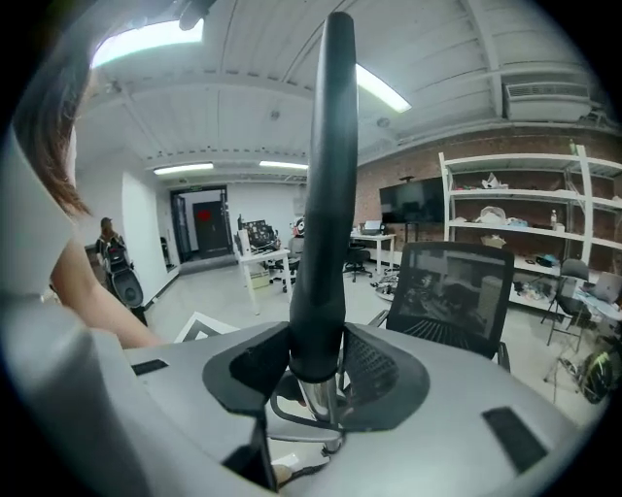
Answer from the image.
The z-distance from the camera to the point at (260, 229) is 1.70 m.
Of the point at (296, 121) and the point at (367, 152), the one farther from the camera is the point at (367, 152).
Of the point at (427, 312) and the point at (433, 165), the more remote from the camera is the point at (433, 165).
